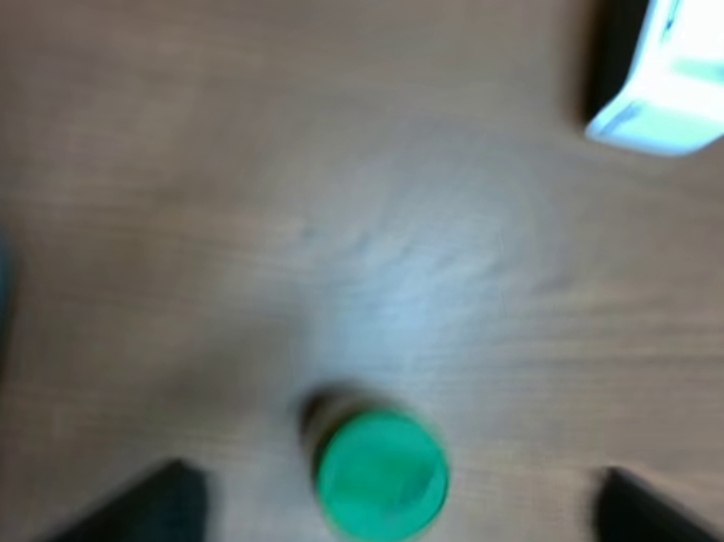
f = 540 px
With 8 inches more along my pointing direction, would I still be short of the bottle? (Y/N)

N

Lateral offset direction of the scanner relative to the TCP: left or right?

right

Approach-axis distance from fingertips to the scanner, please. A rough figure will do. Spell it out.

eleven inches

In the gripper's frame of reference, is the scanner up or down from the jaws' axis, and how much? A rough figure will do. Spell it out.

up: two inches

